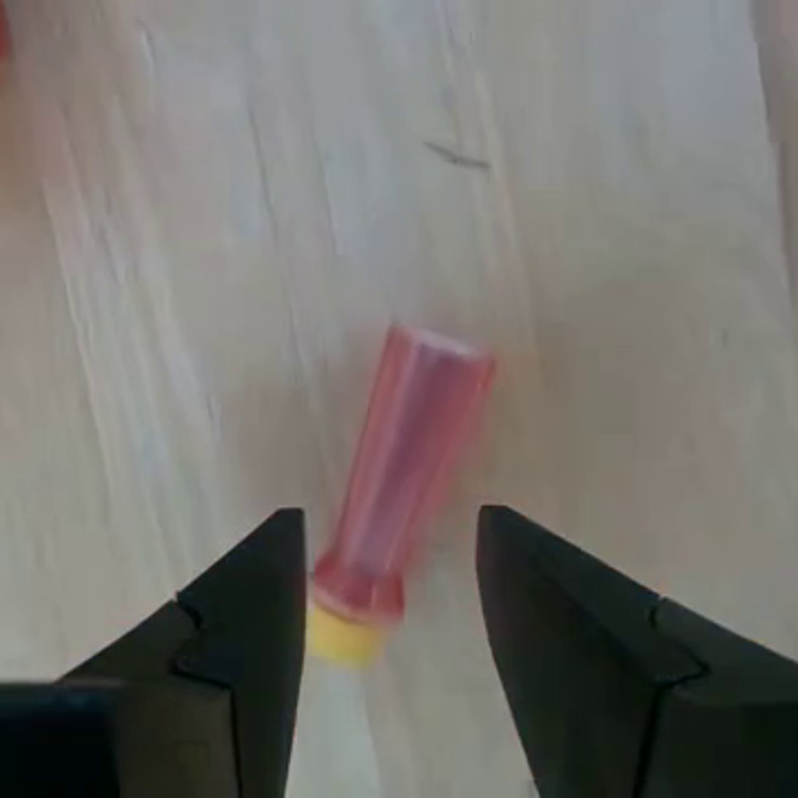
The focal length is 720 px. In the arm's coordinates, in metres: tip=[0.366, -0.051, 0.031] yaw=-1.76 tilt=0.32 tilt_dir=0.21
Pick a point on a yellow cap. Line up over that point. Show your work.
Yellow cap: at (342, 639)
Spot straight below the gripper: (391, 502)
Gap right in the image ≈ -0.009 m
Gap up in the image ≈ -0.026 m
Image right, in the arm's axes = (cos(yaw), sin(yaw)) = (cos(-1.76), sin(-1.76)) = (-0.188, -0.982)
Image up, in the arm's axes = (-sin(yaw), cos(yaw)) = (0.982, -0.188)
Move = gap right × image right + gap up × image up = -0.009 × (-0.188, -0.982) + (-0.026) × (0.982, -0.188) = (-0.024, 0.014) m
New position = tip + move = (0.366, -0.051) + (-0.024, 0.014) = (0.342, -0.037) m
Length of the move = √((-0.024)² + 0.014²) = 0.028 m
Lined up before the move (within 0.02 m)? 0.028 ≥ 0.02, so no
